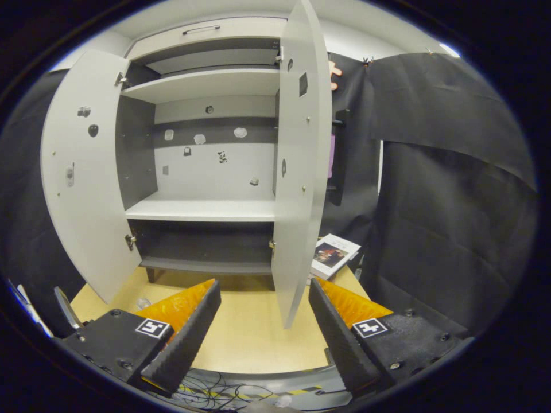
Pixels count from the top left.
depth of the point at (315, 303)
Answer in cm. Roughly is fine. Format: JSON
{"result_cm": 12}
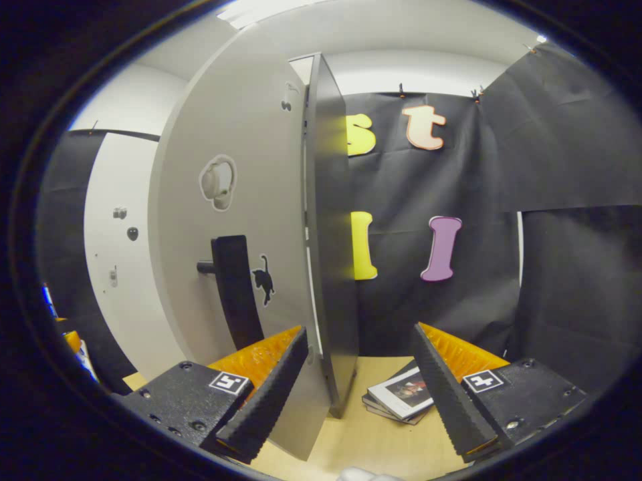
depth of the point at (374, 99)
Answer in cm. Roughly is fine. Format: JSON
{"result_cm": 75}
